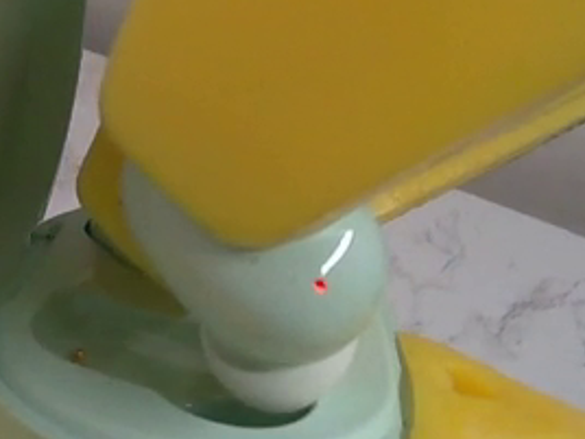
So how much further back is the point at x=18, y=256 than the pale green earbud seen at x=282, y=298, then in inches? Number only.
1.0
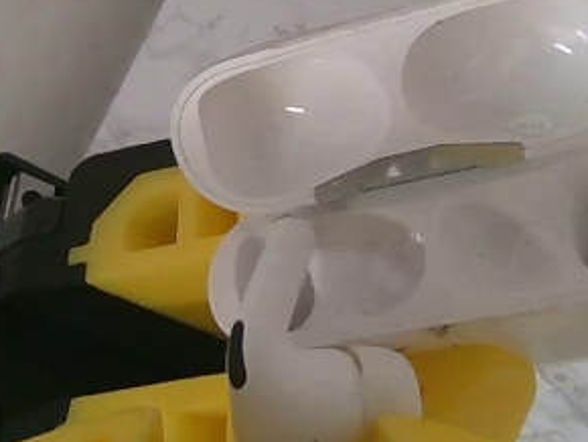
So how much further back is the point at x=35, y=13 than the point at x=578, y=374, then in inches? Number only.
10.3
